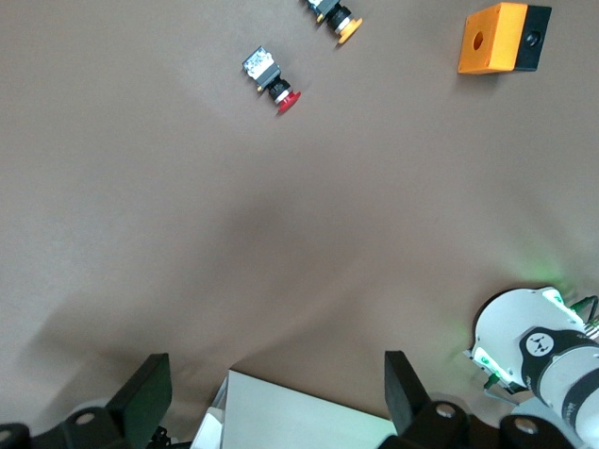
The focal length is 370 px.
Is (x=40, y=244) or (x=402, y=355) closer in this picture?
(x=402, y=355)

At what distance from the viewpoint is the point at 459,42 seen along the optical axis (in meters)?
0.498

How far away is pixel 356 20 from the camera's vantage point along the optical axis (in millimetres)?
474

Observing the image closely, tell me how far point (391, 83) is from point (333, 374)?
49.3 cm

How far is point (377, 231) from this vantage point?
0.575 meters

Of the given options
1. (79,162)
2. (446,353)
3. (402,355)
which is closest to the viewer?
(402,355)

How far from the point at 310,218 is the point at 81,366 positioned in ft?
1.455

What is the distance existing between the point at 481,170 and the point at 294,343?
413 millimetres

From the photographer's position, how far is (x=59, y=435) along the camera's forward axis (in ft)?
0.329

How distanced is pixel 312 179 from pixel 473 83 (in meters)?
0.267

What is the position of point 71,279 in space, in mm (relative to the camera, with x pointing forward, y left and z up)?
(542, 341, -83)

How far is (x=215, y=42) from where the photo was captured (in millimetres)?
464

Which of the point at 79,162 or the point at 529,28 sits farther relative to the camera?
the point at 79,162

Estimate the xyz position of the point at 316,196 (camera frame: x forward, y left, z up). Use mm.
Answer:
(545, -25, 41)

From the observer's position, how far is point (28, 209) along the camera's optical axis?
50.3cm

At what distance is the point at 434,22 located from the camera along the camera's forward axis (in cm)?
48.6

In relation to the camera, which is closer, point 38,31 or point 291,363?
point 38,31

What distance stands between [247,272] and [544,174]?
1.631 ft

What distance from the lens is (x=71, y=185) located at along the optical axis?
1.638ft

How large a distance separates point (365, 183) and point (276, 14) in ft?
0.841

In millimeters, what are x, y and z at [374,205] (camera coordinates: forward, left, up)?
(560, -114, 30)

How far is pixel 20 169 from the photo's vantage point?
1.590 ft

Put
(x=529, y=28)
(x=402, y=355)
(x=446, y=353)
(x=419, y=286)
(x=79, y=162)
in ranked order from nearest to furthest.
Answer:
(x=402, y=355)
(x=529, y=28)
(x=79, y=162)
(x=419, y=286)
(x=446, y=353)
